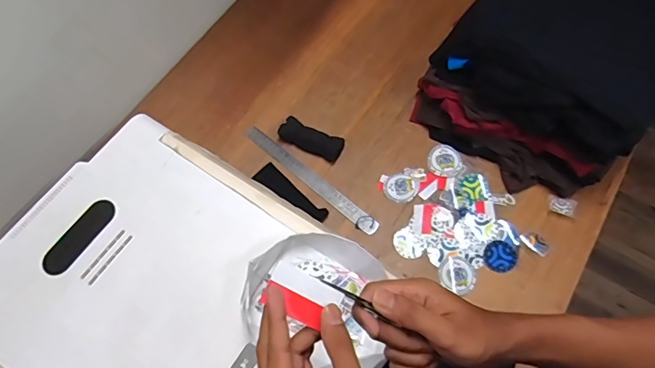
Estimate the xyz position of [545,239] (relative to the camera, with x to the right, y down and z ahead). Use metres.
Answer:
(0.375, 0.096, 0.759)

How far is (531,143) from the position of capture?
0.768 metres

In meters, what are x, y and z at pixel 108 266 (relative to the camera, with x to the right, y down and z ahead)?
(-0.302, 0.114, 0.620)

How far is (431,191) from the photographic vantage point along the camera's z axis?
32.03 inches

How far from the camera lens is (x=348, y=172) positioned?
84.3 cm

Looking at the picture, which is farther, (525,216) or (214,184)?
(525,216)

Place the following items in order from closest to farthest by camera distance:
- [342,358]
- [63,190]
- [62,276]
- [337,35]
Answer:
[342,358] < [62,276] < [63,190] < [337,35]

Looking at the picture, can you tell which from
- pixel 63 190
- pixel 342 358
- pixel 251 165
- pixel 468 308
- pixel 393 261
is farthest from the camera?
pixel 251 165

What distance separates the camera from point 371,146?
0.856 meters

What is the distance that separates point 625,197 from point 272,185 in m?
1.420

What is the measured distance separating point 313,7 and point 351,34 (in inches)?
5.42

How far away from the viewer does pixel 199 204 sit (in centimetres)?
64.2

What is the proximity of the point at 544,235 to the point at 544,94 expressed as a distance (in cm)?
24.1

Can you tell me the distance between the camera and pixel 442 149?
84.5cm

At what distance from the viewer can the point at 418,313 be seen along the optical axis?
0.354 m

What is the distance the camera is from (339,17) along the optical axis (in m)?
1.035

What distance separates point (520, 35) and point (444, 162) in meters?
0.357

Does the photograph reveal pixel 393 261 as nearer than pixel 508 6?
Yes

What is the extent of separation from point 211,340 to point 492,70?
580 millimetres

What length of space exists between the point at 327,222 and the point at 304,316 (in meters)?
0.456

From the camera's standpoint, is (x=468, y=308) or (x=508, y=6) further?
(x=508, y=6)

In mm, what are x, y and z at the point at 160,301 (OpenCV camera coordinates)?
(-221, 156, 593)

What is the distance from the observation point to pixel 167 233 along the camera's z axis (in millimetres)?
627
